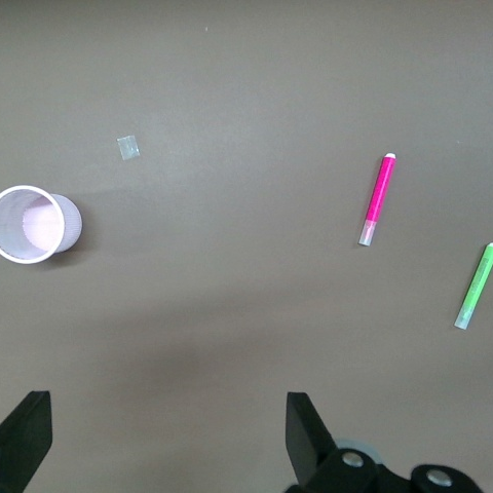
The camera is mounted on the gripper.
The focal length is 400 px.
Measuring distance in pixels from the image's bottom edge, which of the pale pink cup at x=31, y=225 or the small scrap at x=128, y=148 is closer?
The pale pink cup.
Cropping away the half of the image without the pale pink cup at x=31, y=225, which half would be kept, right or left?
Left.
If the arm must grab whichever item is horizontally nearer the left edge of the image, which does it take, the small scrap at x=128, y=148 or the pale pink cup at x=31, y=225?
The pale pink cup.
Is less or more of the small scrap at x=128, y=148 found on the photo's right half than on its left half?
Less.
